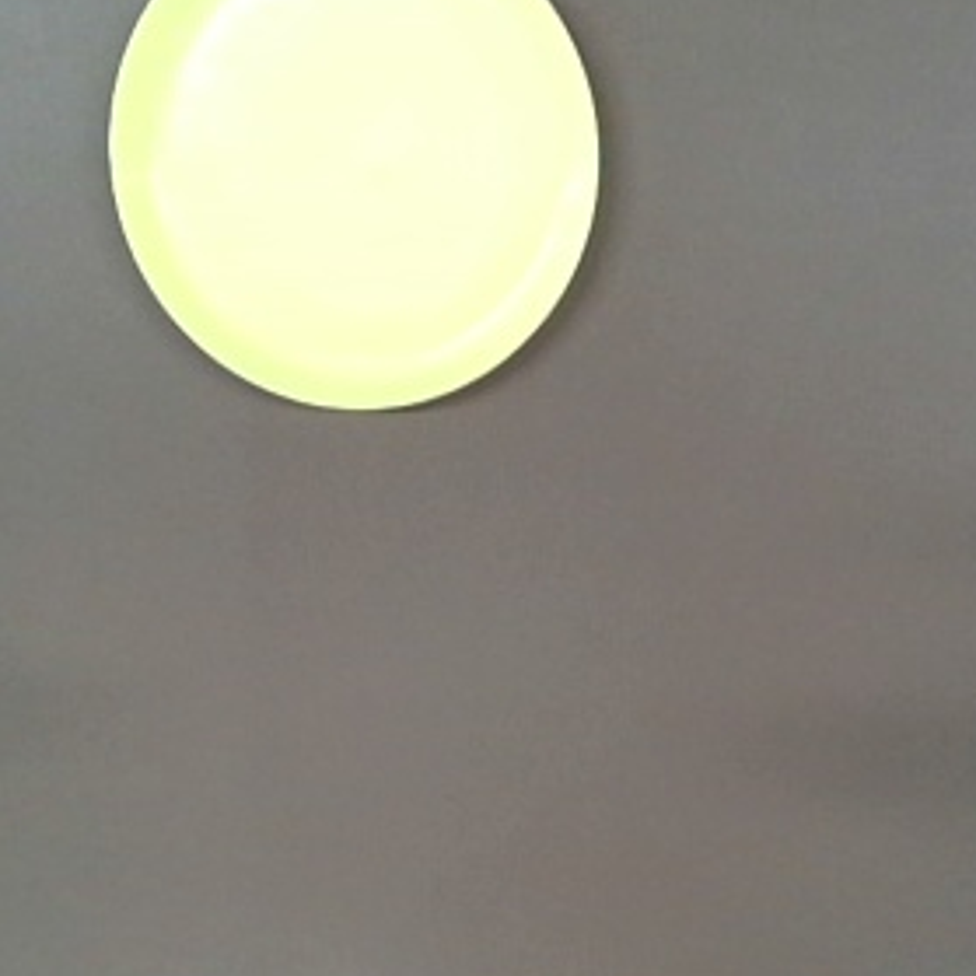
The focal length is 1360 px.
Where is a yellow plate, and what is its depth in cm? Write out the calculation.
Location: (351, 120)
Endpoints: (110, 152), (596, 152)
Span in the image = 596 - 110 = 486 px
True span ~ 18.4 cm
Depth = focal length * true span / span in the image = 1360 * 18.4 / 486 = 51.5 cm
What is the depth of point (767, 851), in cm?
60.8
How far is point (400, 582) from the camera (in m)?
0.577
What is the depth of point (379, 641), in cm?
58.5
